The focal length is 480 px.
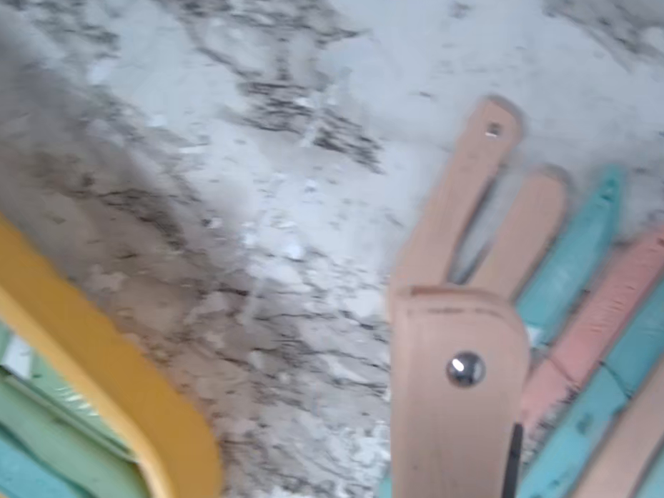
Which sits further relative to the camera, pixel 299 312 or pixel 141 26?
pixel 141 26

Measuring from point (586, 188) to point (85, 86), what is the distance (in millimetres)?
219

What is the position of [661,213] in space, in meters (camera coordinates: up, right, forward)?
(0.016, 0.148, 0.195)

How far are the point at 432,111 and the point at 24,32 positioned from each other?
17.4 centimetres

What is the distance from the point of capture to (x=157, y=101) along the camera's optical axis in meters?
0.234

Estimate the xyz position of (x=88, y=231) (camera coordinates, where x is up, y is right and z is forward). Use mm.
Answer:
(5, -99, 232)

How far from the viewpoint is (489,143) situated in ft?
0.688

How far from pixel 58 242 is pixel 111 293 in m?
0.029

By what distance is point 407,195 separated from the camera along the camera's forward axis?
0.699 ft

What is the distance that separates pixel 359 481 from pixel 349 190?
11.8cm

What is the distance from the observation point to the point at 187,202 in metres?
0.228

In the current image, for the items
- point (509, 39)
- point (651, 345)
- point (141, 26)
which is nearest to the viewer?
point (651, 345)

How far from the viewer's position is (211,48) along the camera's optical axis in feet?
0.765

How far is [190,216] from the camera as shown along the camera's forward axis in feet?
0.743

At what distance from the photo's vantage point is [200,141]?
230 mm

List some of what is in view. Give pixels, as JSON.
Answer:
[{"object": "storage box", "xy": [182, 453]}, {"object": "pale pink folding fruit knife", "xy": [453, 468]}]

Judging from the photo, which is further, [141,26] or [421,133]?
[141,26]

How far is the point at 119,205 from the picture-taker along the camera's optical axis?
232 mm
